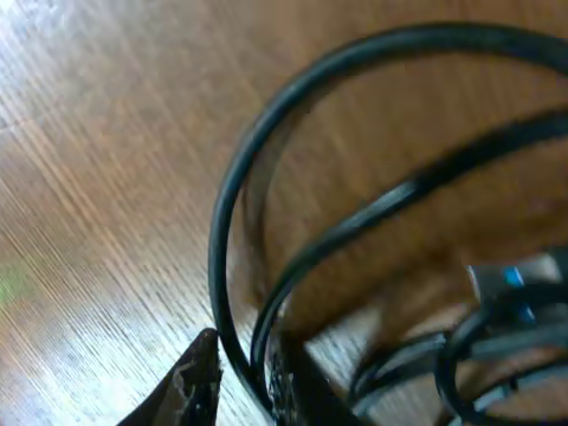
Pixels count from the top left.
Determine whether the blue insert @ (514, 279) is positioned at a distance of less than 10cm from the camera.
yes
Determine whether pixel (194, 77) is positioned at a distance of less than 20cm from the camera.
yes
Determine whether pixel (383, 68) is positioned at a distance of less than 10cm from the camera.
yes
Determine whether pixel (283, 168) is positioned at a distance of less than 20cm from the camera.
yes
Determine whether pixel (217, 110) is positioned at a distance of less than 12cm from the camera.
yes
Determine whether pixel (369, 136) is positioned at a distance of less than 3cm from the camera.
no
